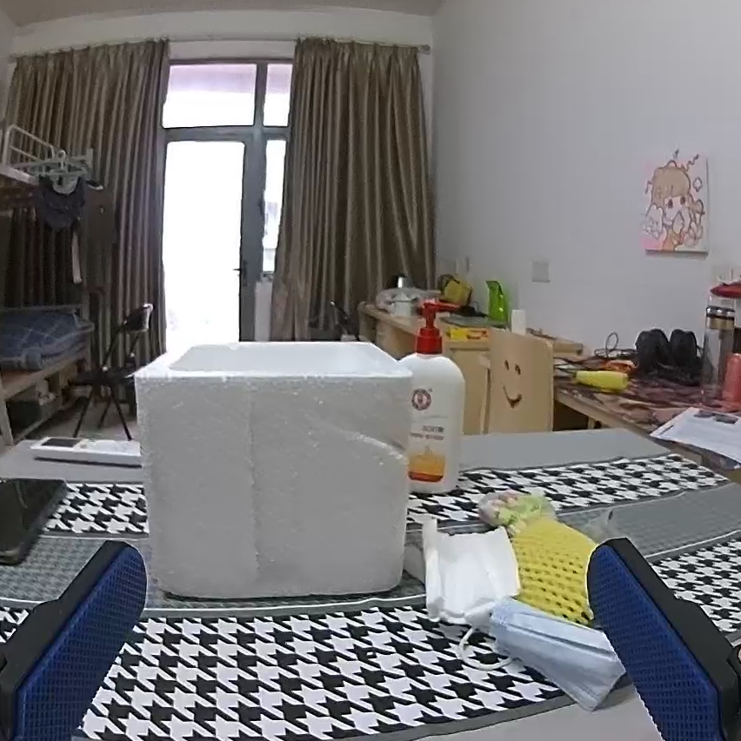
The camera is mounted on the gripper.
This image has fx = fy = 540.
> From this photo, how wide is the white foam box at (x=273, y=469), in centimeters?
17.5 cm
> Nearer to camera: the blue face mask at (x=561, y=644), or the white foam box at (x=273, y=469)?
the blue face mask
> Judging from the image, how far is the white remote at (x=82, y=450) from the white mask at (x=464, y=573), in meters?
0.477 m
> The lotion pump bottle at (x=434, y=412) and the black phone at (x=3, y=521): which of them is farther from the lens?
the lotion pump bottle
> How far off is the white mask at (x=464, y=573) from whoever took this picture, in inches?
14.3 in
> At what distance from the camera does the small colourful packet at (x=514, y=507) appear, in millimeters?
461 mm
